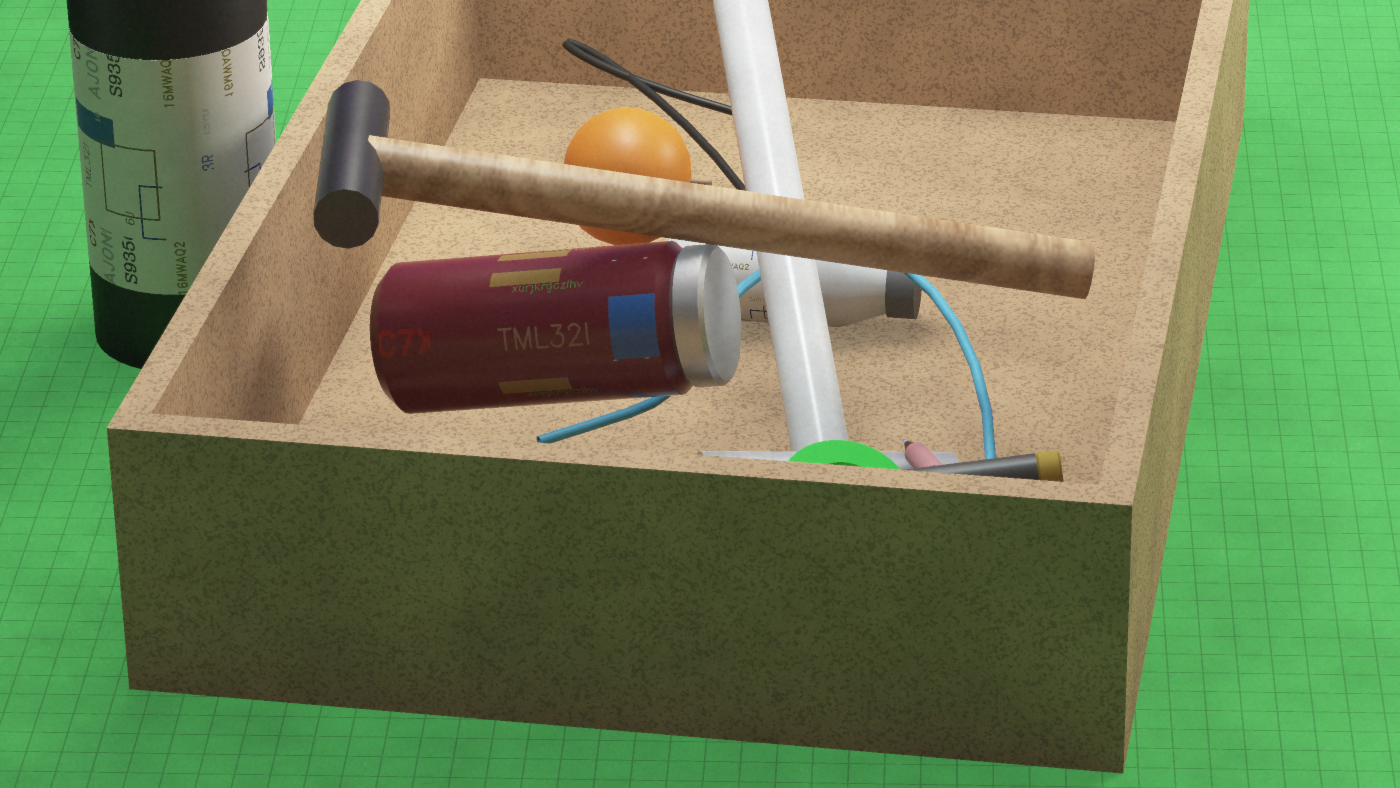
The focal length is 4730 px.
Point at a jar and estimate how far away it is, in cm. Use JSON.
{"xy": [555, 326], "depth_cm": 198.3}
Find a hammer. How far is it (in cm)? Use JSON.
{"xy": [662, 208], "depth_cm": 197.9}
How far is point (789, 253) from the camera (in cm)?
199.2
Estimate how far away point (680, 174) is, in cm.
214.9
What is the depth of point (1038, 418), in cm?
208.0
